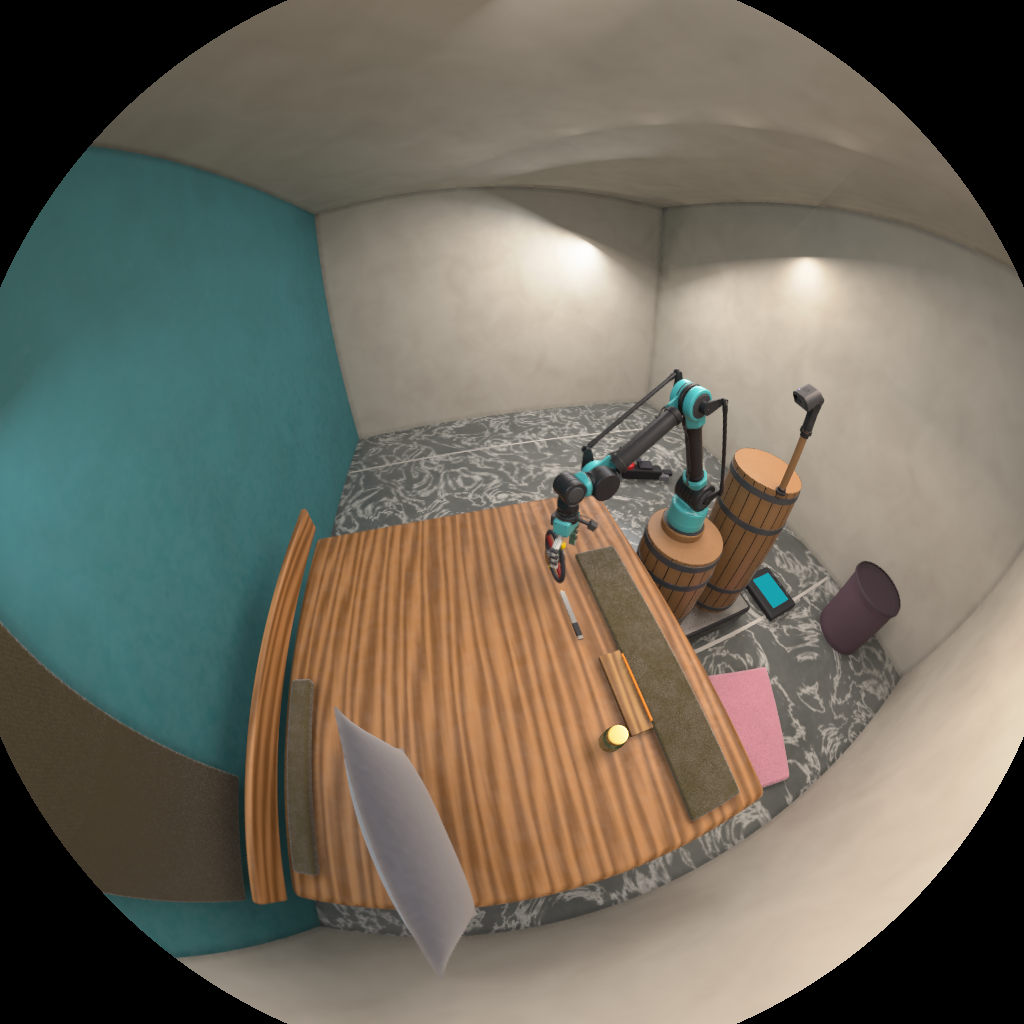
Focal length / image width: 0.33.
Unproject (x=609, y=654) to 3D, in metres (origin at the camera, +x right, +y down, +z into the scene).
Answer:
(0.305, 0.445, 0.959)

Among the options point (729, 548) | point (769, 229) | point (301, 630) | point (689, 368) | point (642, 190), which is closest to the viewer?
point (301, 630)

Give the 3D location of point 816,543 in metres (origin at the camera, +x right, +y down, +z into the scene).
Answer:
(2.536, 0.262, 1.990)

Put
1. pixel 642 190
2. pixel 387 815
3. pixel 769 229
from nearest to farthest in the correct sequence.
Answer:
pixel 387 815
pixel 769 229
pixel 642 190

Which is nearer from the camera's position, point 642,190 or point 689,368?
point 642,190

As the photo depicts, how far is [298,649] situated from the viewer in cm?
98.4

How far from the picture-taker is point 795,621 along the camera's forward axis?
1627 millimetres

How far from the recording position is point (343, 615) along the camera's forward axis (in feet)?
3.637

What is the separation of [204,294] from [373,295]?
7.320ft

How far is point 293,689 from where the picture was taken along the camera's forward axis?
82.4 cm

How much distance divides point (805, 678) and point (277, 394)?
3.788 meters

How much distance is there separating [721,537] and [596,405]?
324.4 cm

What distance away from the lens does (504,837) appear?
56.8 centimetres

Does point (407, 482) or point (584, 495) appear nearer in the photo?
point (584, 495)

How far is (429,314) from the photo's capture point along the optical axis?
9.965ft

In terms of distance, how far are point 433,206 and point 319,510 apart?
3.068 m

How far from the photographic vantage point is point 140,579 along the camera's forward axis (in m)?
0.582

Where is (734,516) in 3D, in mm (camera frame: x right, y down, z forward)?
(983, 20, 1266)

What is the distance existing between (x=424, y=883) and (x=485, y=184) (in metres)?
4.183

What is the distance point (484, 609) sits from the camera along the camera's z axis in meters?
1.134

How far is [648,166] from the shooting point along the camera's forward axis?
1.412m

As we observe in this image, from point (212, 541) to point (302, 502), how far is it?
1033mm

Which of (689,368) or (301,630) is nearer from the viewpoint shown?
(301,630)
